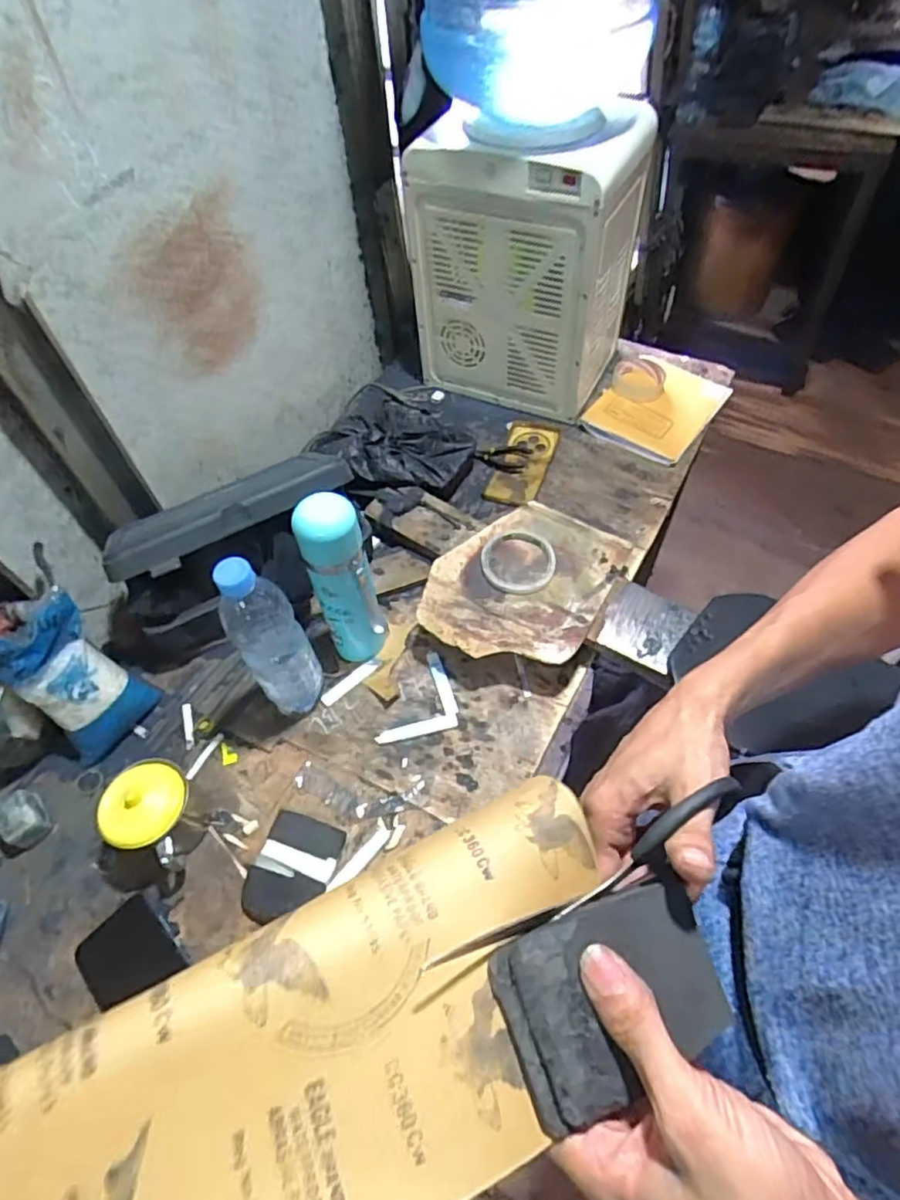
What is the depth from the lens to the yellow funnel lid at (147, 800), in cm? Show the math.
Edge pixels: (96, 805), (185, 805)
True size parallel to the image plane ≈ 8.6 cm
Size in pixels = 185 - 96 = 89 px
Focal length ≈ 620 px
Depth = focal length * true size / size in pixels = 620 * 8.6 / 89 = 59.9 cm
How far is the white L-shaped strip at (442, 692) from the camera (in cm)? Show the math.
Edge pixels: (437, 653), (380, 745)
True size parallel to the image plane ≈ 12.6 cm
Size in pixels = sqrt((437 - 380)^2 + (745 - 653)^2) = 108 px
Depth = focal length * true size / size in pixels = 620 * 12.6 / 108 = 72.3 cm
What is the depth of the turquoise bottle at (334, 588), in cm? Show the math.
Edge pixels: (315, 493), (370, 660)
True size parallel to the image plane ≈ 19.4 cm
Size in pixels = sqrt((370 - 315)^2 + (660 - 493)^2) = 176 px
Depth = focal length * true size / size in pixels = 620 * 19.4 / 176 = 68.3 cm
